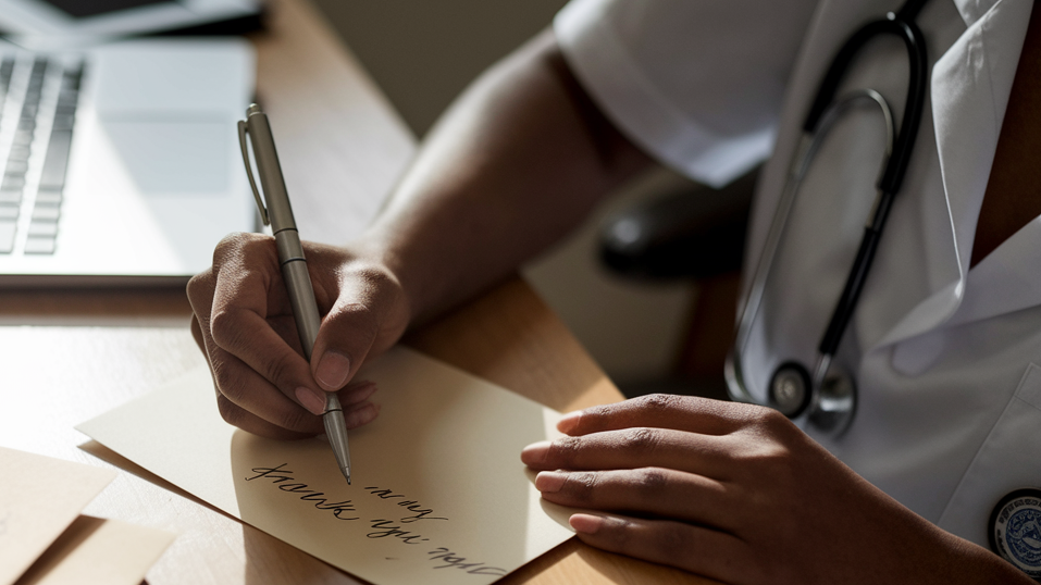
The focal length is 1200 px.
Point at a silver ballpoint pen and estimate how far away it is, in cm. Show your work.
Pixel: (292, 263)
Edge pixels: (250, 108), (350, 483)
Span in the image = √((350 − 250)² + (483 − 108)²) = 388 px
Physical span ≈ 13.5 cm
Distance = focal length × physical span ÷ span in the image = 1200 × 13.5 ÷ 388 = 41.8 cm
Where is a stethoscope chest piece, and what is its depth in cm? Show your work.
Pixel: (813, 397)
Edge pixels: (769, 381), (853, 411)
Span in the image = √((853 − 769)² + (411 − 381)²) = 89 px
Physical span ≈ 3.6 cm
Distance = focal length × physical span ÷ span in the image = 1200 × 3.6 ÷ 89 = 48.5 cm
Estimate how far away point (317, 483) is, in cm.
39.8
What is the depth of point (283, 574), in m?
0.363
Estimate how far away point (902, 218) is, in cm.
48.3
